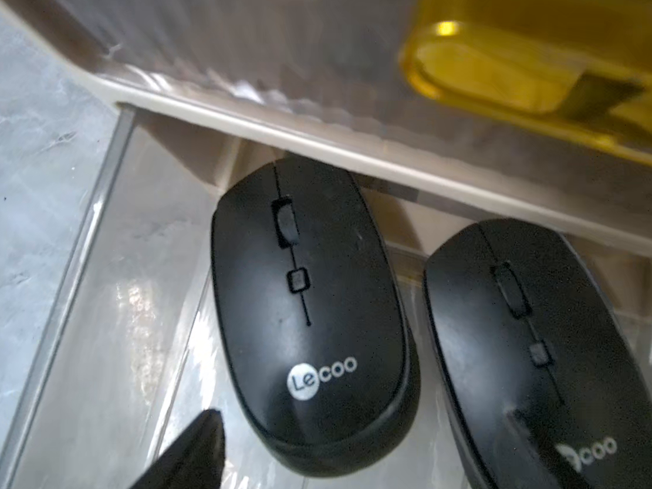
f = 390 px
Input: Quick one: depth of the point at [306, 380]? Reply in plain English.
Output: Somewhere near 11.8 cm.
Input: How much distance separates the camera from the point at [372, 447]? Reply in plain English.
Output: I'd estimate 12.0 cm.
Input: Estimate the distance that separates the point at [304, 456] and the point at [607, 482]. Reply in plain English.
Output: Just about 8.2 cm.
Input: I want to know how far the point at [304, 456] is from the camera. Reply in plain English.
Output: Roughly 11.8 cm from the viewpoint.
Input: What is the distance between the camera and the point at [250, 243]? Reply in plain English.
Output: I'd say 13.3 cm.
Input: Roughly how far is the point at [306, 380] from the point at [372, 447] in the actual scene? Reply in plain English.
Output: 2.7 cm
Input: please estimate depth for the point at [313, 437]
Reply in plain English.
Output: About 11.6 cm.
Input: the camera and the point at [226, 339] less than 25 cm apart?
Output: Yes.
